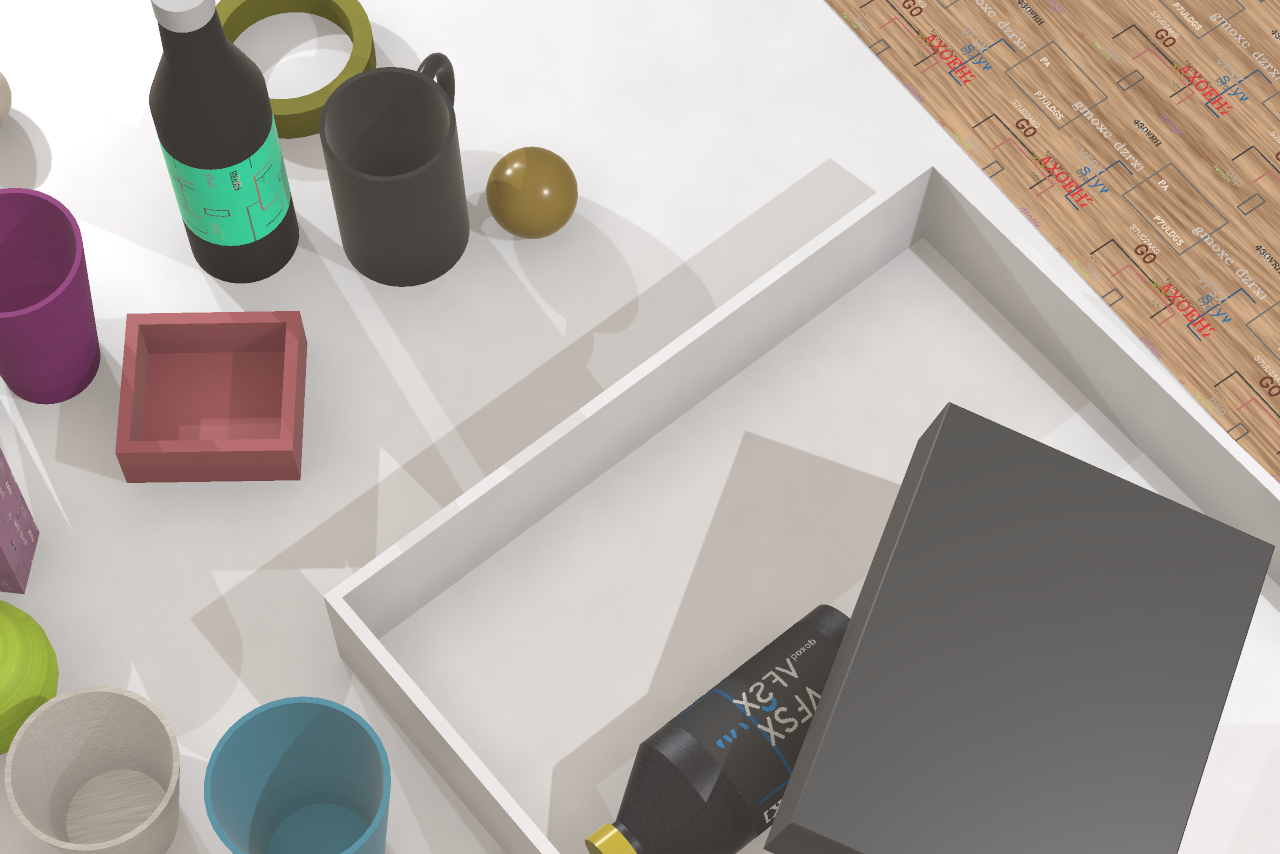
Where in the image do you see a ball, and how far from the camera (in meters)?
[532, 192], 1.557 meters

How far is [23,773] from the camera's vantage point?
1393 mm

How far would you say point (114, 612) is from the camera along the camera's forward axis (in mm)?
1499

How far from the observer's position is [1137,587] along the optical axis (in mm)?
1380

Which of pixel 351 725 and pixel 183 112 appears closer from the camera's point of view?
pixel 351 725

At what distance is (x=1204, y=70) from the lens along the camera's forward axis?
2.651 meters

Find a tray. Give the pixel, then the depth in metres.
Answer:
(212, 397), 1.552 metres

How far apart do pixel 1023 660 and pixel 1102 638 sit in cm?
4.1

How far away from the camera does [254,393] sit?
5.095 feet

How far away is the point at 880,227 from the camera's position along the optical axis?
1.540 m

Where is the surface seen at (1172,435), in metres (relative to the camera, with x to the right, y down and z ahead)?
(0.272, 0.004, 1.488)

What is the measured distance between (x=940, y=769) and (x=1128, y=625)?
120mm

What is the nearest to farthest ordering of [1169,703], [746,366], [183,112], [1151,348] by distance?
[1169,703], [183,112], [746,366], [1151,348]

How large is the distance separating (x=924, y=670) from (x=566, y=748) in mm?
208

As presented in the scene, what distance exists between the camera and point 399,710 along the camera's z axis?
143.7 cm

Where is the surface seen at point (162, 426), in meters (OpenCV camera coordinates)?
(-0.253, 0.000, 1.545)

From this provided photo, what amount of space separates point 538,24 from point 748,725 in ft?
1.567

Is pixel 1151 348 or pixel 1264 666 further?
pixel 1151 348

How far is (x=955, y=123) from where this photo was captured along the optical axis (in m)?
2.628
